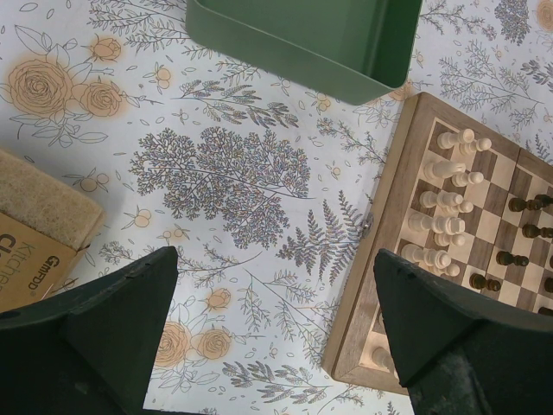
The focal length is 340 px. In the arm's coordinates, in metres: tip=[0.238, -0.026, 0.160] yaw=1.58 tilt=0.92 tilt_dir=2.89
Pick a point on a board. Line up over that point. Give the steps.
Board: at (364, 301)
Spot straight below the gripper: (218, 233)
Gap right in the picture ≈ 0.131 m
Gap up in the picture ≈ -0.062 m
Picture right, in the arm's axes = (cos(yaw), sin(yaw)) = (cos(1.58), sin(1.58)) = (-0.009, 1.000)
Picture up, in the arm's axes = (-sin(yaw), cos(yaw)) = (-1.000, -0.009)
Move = gap right * picture right + gap up * picture up = 0.131 * (-0.009, 1.000) + (-0.062) * (-1.000, -0.009) = (0.061, 0.132) m
New position = tip + move = (0.238, -0.026) + (0.061, 0.132) = (0.299, 0.106) m
Length of the move = sqrt(0.061^2 + 0.132^2) = 0.145 m
Lined up to begin with (within 0.02 m)? 0.145 >= 0.02, so no
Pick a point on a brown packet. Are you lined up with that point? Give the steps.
Brown packet: at (26, 259)
Spot straight below the gripper: (218, 233)
Gap right in the picture ≈ -0.124 m
Gap up in the picture ≈ -0.012 m
Picture right, in the arm's axes = (cos(yaw), sin(yaw)) = (cos(1.58), sin(1.58)) = (-0.009, 1.000)
Picture up, in the arm's axes = (-sin(yaw), cos(yaw)) = (-1.000, -0.009)
Move = gap right * picture right + gap up * picture up = -0.124 * (-0.009, 1.000) + (-0.012) * (-1.000, -0.009) = (0.013, -0.124) m
New position = tip + move = (0.238, -0.026) + (0.013, -0.124) = (0.251, -0.150) m
Length of the move = sqrt(0.013^2 + (-0.124)^2) = 0.125 m
Lined up (within 0.02 m)? 0.125 >= 0.02, so no
